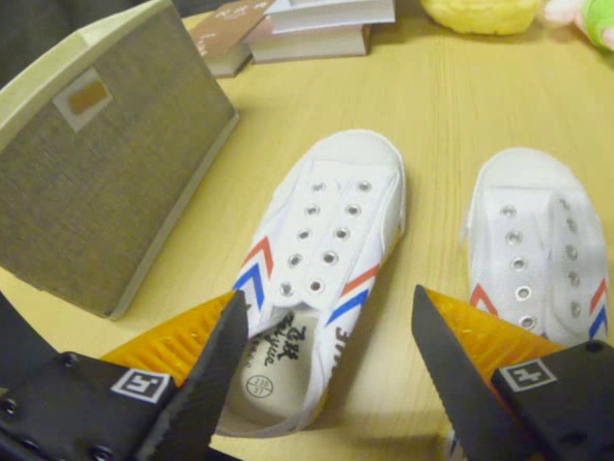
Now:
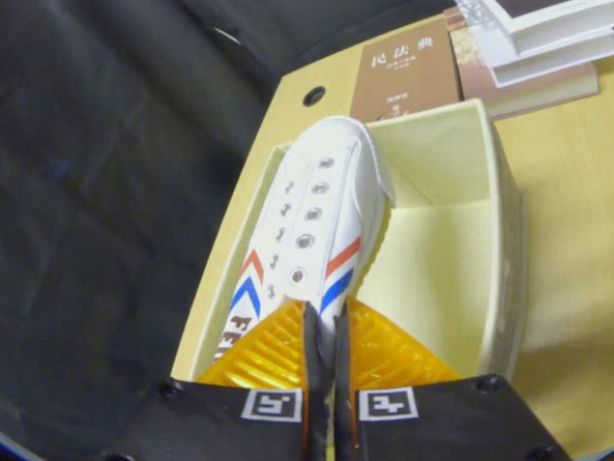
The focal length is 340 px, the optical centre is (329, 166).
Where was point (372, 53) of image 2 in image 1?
[224, 8]
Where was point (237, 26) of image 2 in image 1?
out of view
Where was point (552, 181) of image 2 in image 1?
[270, 110]
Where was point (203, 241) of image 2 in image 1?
hidden
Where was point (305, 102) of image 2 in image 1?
hidden
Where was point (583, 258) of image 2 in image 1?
[255, 171]
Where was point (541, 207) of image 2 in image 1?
[247, 126]
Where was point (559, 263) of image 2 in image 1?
[233, 172]
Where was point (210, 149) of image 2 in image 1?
hidden
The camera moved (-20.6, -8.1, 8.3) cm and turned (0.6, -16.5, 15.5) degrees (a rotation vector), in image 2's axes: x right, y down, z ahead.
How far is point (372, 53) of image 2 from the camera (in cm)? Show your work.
Match in image 1: (224, 8)
Lens distortion: too large to triangulate
Estimated depth ≈ 57.5 cm
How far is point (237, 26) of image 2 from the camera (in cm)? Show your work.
Match in image 1: out of view, so can't triangulate
Estimated depth ≈ 87.2 cm
